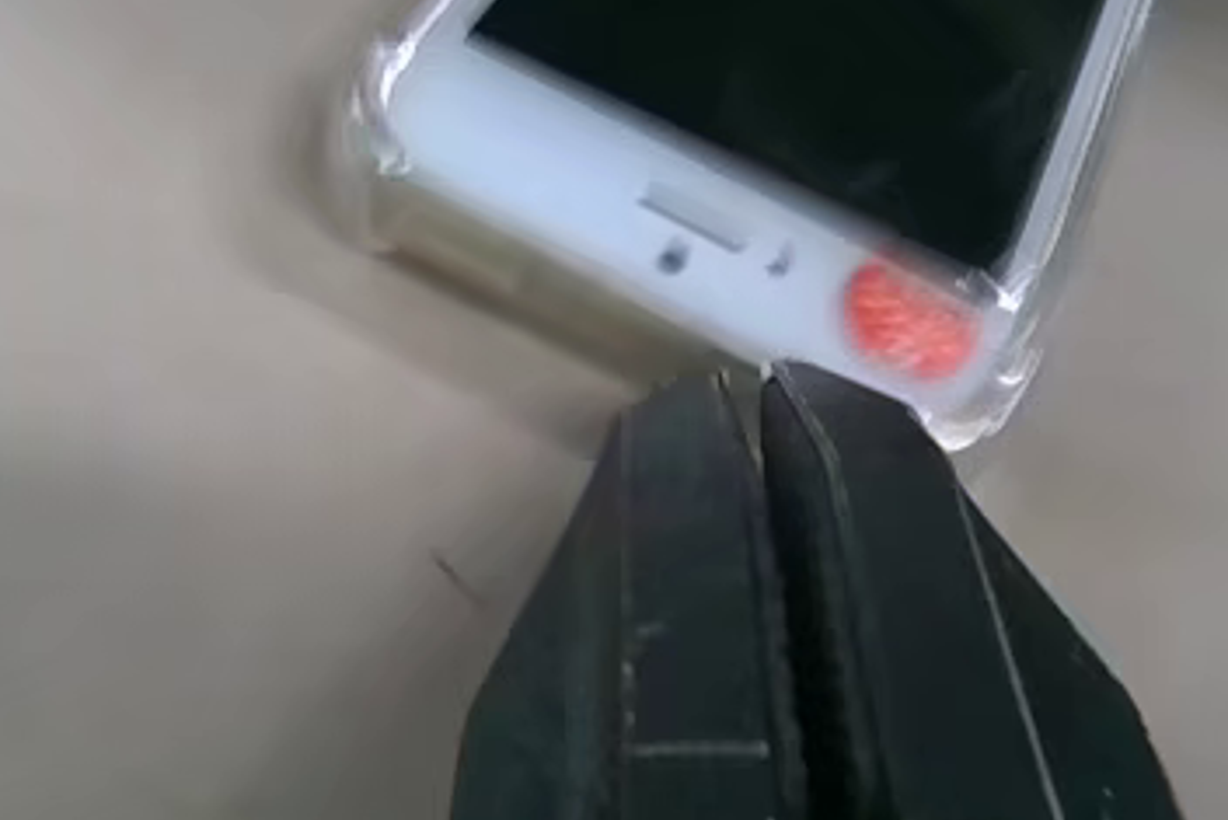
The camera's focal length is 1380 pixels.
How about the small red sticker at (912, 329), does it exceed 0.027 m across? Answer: No.
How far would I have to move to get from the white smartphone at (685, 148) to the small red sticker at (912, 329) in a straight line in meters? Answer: ~0.025 m
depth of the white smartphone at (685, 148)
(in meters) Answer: That's 0.119 m.
